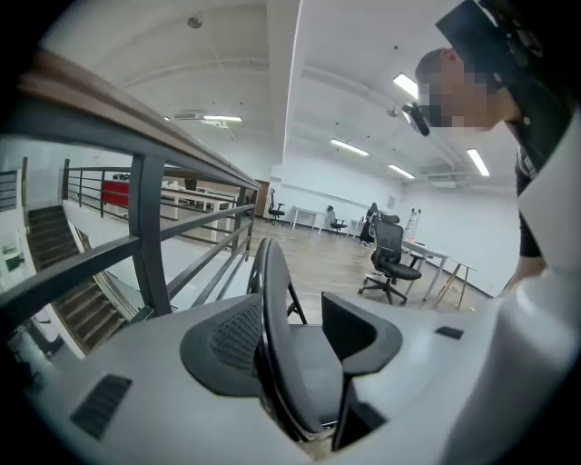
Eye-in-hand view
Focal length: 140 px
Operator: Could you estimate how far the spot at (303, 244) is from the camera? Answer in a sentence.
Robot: In this image, the depth of the spot at (303, 244) is roughly 3.18 m.
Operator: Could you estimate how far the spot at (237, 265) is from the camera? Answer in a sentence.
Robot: In this image, the depth of the spot at (237, 265) is roughly 1.22 m.
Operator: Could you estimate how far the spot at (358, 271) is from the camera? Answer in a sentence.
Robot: In this image, the depth of the spot at (358, 271) is roughly 2.29 m.
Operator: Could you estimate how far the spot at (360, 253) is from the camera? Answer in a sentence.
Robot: In this image, the depth of the spot at (360, 253) is roughly 3.40 m.
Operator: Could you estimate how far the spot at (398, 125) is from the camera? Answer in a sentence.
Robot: In this image, the depth of the spot at (398, 125) is roughly 2.43 m.
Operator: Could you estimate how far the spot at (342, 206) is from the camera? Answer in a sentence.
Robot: In this image, the depth of the spot at (342, 206) is roughly 5.37 m.
